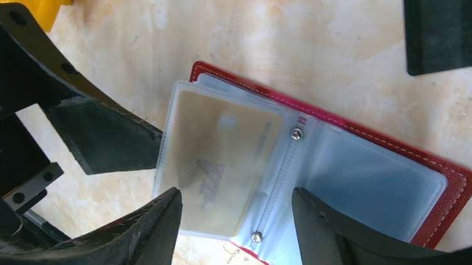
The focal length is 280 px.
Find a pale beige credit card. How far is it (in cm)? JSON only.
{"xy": [222, 135], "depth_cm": 14.1}
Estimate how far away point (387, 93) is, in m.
0.123
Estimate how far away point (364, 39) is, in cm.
12.3
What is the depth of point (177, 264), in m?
0.230
